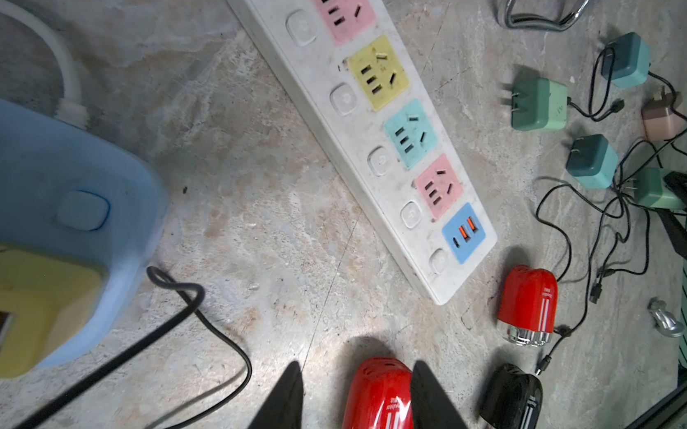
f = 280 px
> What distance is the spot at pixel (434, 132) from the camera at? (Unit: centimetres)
19.6 centimetres
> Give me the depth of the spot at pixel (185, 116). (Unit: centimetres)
16.7 centimetres
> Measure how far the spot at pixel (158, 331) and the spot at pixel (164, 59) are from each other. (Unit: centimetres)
14.7 centimetres
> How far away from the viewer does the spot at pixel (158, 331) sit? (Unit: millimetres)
167 millimetres
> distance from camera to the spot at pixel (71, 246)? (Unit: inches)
5.0 inches
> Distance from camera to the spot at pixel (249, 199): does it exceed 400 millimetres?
no
